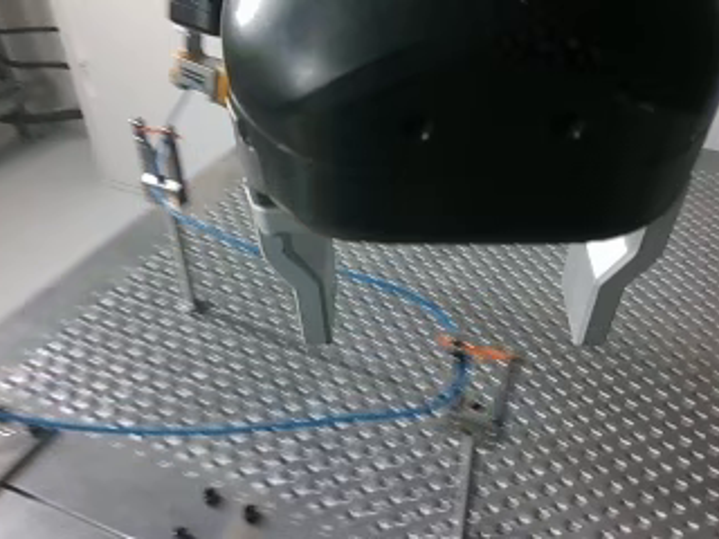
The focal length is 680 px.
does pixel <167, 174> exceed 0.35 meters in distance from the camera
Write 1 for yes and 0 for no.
1
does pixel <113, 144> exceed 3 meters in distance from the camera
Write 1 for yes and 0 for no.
0
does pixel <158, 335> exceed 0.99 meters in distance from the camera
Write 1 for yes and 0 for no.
0
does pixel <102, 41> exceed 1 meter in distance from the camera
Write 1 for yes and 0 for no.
1
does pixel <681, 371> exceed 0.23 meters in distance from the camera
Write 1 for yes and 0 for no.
1
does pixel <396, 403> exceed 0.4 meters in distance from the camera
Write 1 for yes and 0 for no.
1
